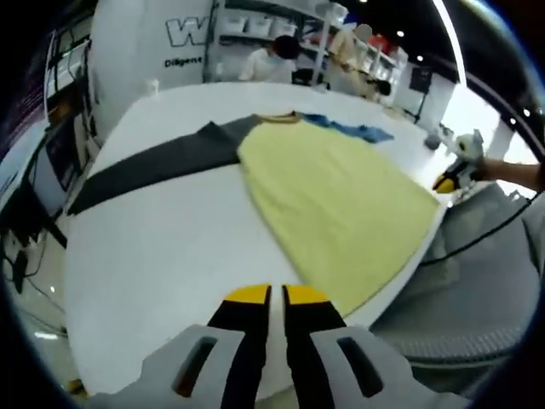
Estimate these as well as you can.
Estimate the camera's range to the spot at (227, 127). -> That's 35.9cm.
Give me the range from the camera to the spot at (265, 221). -> The camera is 20.1cm from the spot at (265, 221).
Is the spot at (186, 268) or the spot at (399, 77) the nearer one? -> The spot at (186, 268) is nearer.
Estimate depth: the spot at (379, 176). -> The spot at (379, 176) sits about 31.8cm away.
distance camera the spot at (347, 256) -> Somewhere near 18.2cm.
Estimate the true distance between the spot at (265, 221) and the spot at (379, 176). -> Somewhere around 25.8cm.
How much distance separates the camera from the spot at (192, 227)? -> Looks like 18.0cm.
